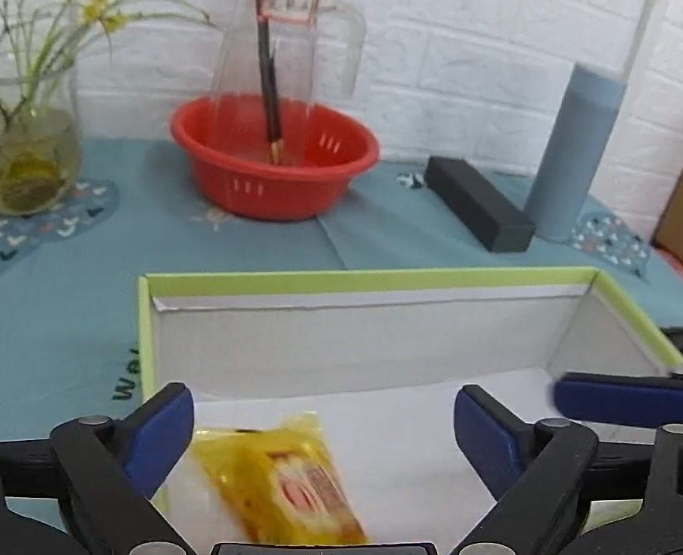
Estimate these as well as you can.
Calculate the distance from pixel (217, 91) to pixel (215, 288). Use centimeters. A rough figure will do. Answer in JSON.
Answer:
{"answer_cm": 28}
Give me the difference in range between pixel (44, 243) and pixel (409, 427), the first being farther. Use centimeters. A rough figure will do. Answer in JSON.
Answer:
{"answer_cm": 7}
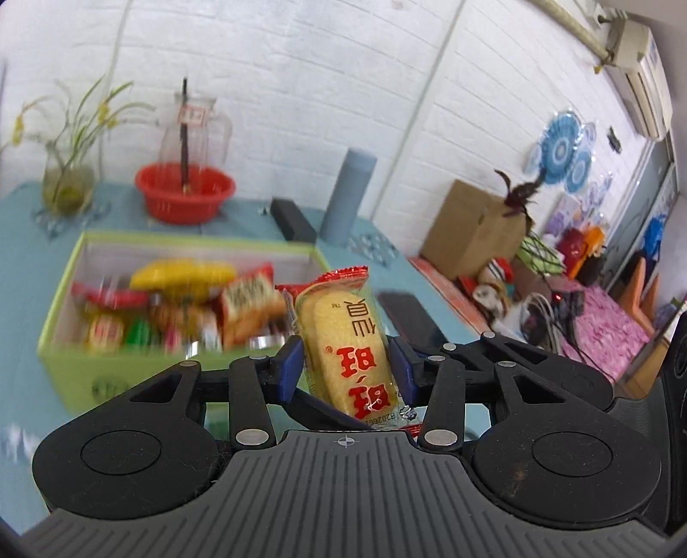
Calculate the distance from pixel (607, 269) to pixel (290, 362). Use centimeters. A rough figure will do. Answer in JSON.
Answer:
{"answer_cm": 282}
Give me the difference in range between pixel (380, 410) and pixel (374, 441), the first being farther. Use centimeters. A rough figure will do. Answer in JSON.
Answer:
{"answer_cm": 8}
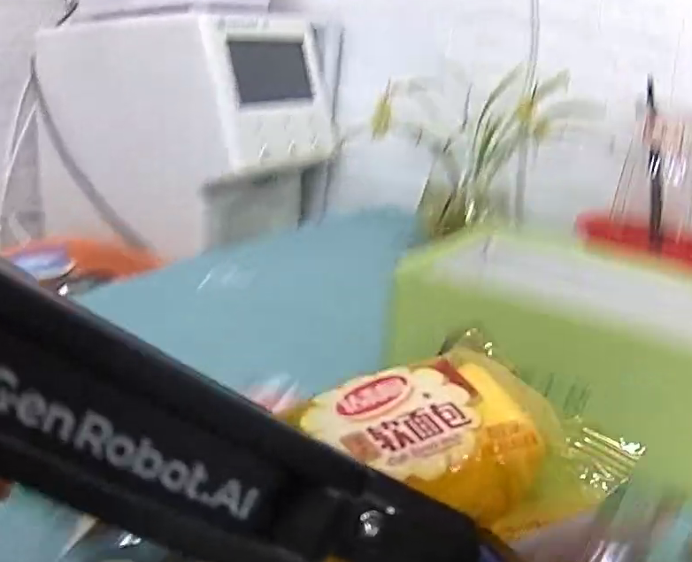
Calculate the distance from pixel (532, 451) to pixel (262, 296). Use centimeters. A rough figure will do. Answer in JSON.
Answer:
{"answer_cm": 46}
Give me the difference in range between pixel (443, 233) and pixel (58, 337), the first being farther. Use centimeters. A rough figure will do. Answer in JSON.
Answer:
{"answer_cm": 70}
